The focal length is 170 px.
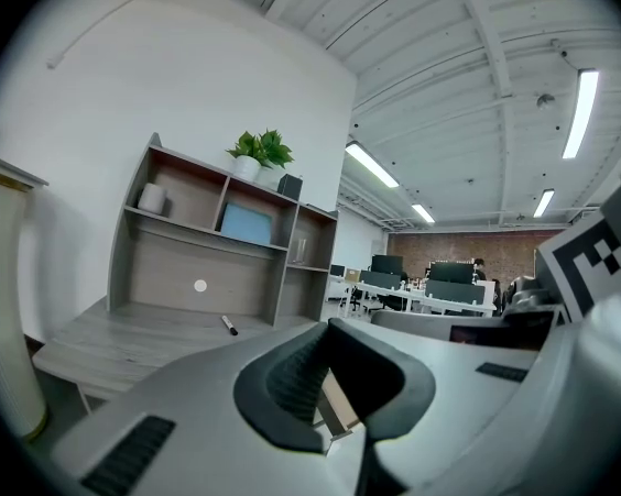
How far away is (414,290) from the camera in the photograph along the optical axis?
2217 mm

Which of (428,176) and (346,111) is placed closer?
(346,111)

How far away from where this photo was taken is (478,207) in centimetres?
271.7

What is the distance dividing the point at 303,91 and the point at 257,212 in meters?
0.87

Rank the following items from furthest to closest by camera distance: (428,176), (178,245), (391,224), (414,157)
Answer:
(391,224), (428,176), (414,157), (178,245)

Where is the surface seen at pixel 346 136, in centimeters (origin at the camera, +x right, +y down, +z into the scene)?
(25.5, -82.3, 105.6)

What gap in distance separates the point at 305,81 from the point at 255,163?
2.714ft

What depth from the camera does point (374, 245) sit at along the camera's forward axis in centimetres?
512.1

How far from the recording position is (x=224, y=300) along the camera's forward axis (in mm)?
676

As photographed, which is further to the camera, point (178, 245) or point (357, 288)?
point (357, 288)

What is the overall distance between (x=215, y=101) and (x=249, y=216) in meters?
0.59

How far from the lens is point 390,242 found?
523.1 centimetres

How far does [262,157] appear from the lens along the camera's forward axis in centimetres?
62.2

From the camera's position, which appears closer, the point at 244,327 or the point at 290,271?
the point at 244,327

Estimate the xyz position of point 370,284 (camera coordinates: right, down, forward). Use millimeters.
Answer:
(1048, 654, 2794)

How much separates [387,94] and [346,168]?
161.1 centimetres

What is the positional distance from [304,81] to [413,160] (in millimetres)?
2191

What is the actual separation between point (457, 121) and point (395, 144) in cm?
91.0

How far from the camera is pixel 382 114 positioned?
154.5 cm

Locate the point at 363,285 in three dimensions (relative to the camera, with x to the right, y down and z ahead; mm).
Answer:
(941, 678, 2841)

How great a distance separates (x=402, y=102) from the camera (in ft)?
4.23

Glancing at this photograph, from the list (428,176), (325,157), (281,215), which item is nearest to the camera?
(281,215)

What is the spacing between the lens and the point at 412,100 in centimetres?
121.2
